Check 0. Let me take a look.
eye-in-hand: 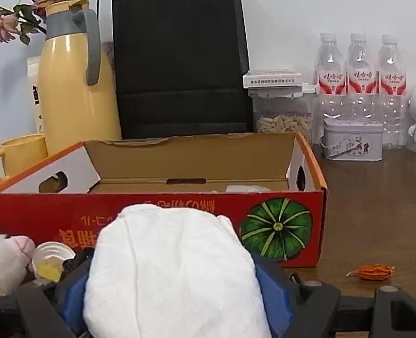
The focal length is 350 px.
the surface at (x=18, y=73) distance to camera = 83.9 centimetres.
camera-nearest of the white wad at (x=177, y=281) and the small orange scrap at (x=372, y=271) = The white wad.
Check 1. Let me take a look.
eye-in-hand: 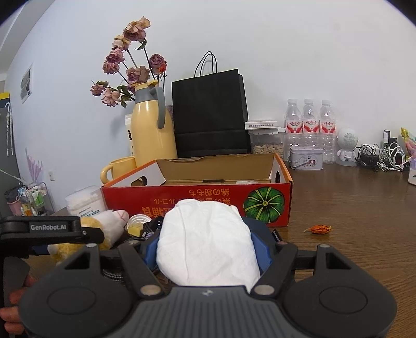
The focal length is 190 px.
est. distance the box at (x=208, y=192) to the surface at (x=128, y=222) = 13.0 centimetres.
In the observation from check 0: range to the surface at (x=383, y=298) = 8.1 centimetres.
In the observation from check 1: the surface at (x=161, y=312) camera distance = 4.5 centimetres.
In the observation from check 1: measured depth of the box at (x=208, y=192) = 27.5 centimetres.
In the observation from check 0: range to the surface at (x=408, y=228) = 33.0 centimetres.
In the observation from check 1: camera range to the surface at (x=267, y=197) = 25.7 centimetres.
